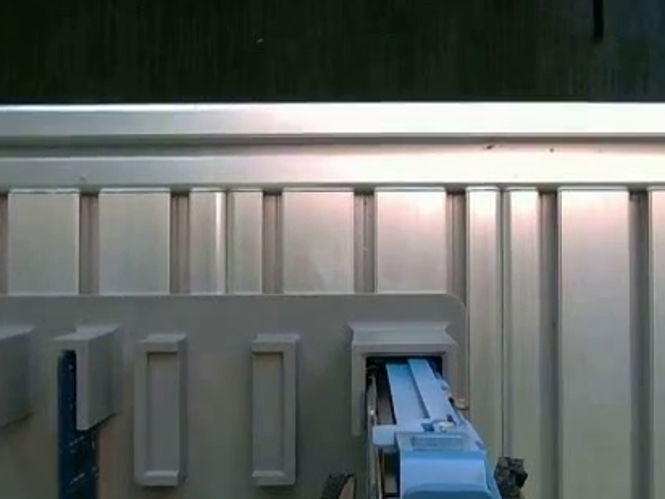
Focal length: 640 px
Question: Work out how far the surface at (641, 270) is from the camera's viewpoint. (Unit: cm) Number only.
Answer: 26.8

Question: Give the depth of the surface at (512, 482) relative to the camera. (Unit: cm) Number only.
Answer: 14.1

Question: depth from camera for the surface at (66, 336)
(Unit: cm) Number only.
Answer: 25.8

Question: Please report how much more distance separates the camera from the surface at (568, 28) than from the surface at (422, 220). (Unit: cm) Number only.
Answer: 79.8

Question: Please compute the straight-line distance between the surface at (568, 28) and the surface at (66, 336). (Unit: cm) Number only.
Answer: 105.0

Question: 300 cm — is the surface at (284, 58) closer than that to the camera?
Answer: yes

